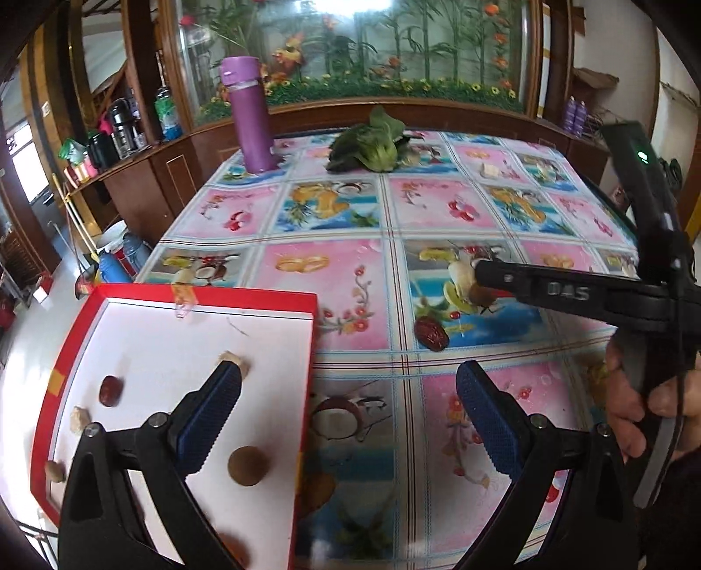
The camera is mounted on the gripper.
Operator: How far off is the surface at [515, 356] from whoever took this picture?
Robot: The surface at [515, 356] sits about 7.0in away.
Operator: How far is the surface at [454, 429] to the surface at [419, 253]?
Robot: Best guess: 6.6in.
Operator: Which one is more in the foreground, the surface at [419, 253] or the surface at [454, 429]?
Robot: The surface at [454, 429] is nearer.
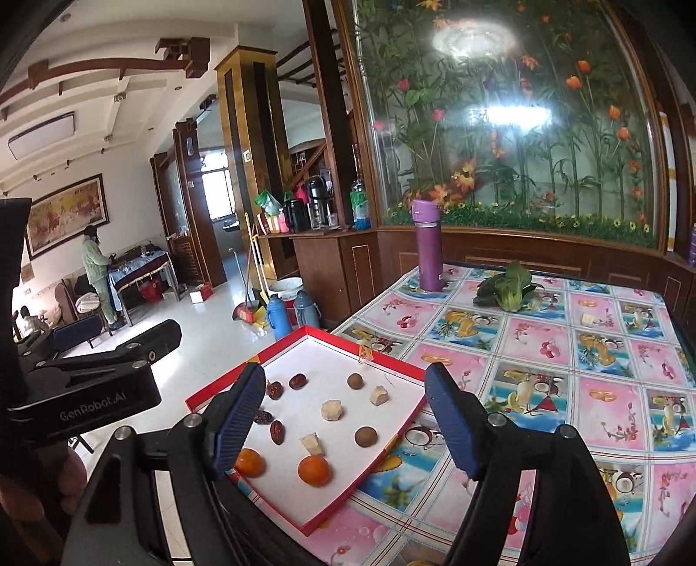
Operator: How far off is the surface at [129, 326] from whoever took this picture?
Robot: The surface at [129, 326] sits about 104.5in away.
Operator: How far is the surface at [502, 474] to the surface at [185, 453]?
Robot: Best guess: 3.6in.
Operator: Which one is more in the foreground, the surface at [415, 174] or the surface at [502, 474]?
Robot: The surface at [502, 474] is nearer.
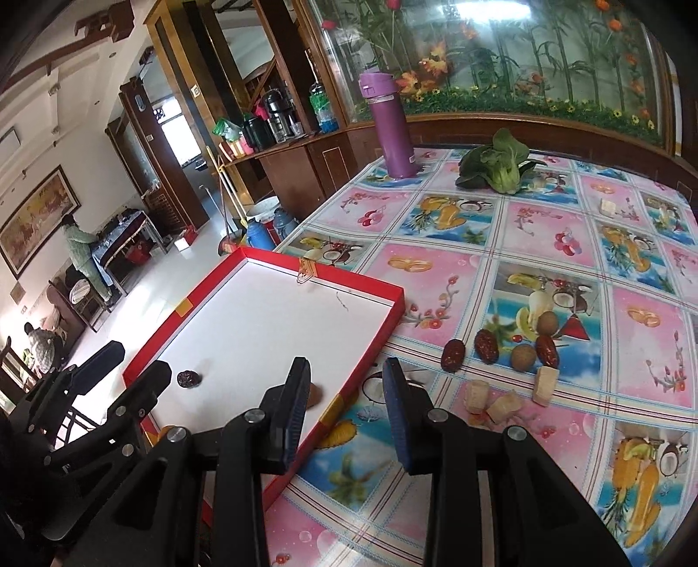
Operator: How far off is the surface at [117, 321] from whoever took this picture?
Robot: The surface at [117, 321] sits about 87.7in away.
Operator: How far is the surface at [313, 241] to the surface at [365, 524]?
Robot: Best guess: 14.0in.
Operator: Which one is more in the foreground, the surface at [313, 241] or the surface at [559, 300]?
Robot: The surface at [559, 300] is nearer.
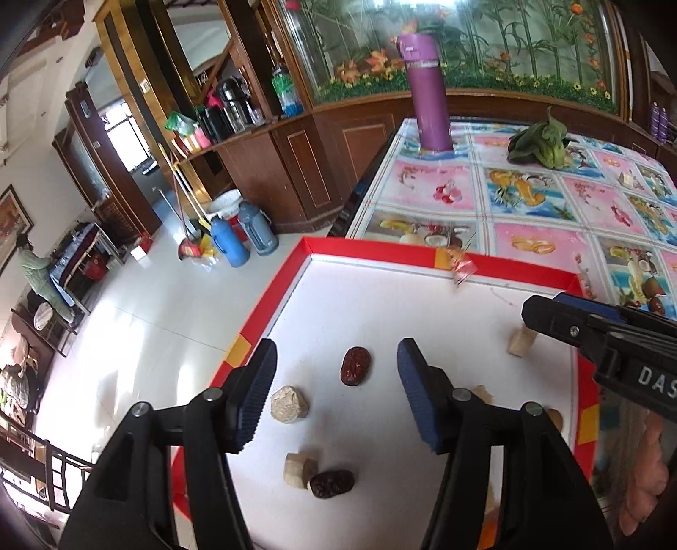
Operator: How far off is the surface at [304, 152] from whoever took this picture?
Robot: The surface at [304, 152] sits about 51.5in away.
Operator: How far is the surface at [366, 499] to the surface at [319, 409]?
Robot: Best guess: 2.8in.
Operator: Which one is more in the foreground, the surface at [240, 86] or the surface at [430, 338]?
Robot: The surface at [430, 338] is nearer.
